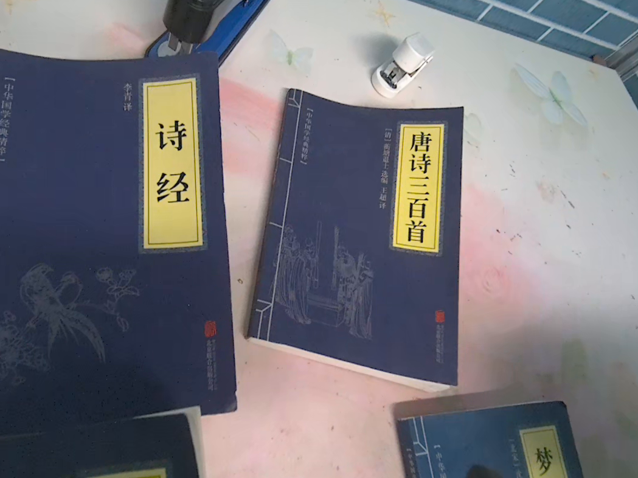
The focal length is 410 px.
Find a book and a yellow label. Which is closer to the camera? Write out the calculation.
Book: pixel (356, 293), depth ≈ 25.4 cm
Yellow label: pixel (174, 212), depth ≈ 21.0 cm
Depths: 21.0 < 25.4
Closer: yellow label
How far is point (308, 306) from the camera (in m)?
0.240
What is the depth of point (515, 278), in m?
0.331
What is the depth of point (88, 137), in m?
0.214
